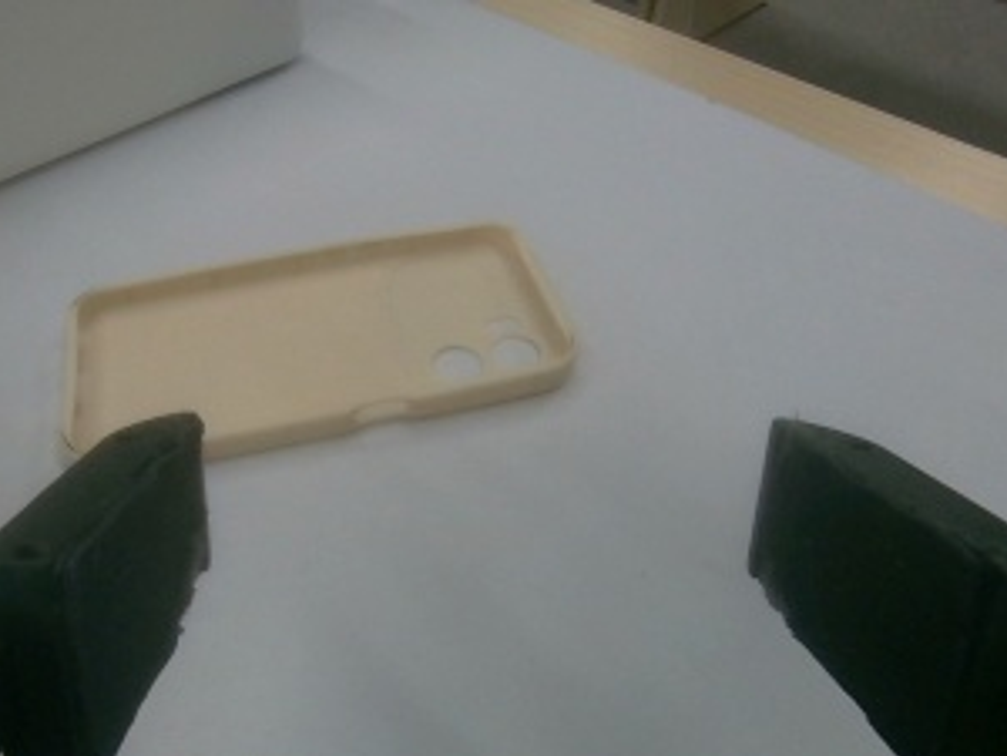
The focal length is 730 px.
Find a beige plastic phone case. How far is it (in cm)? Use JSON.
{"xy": [307, 344], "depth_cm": 25.7}
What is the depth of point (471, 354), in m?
0.253
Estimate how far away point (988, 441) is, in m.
0.227
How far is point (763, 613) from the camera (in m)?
0.194
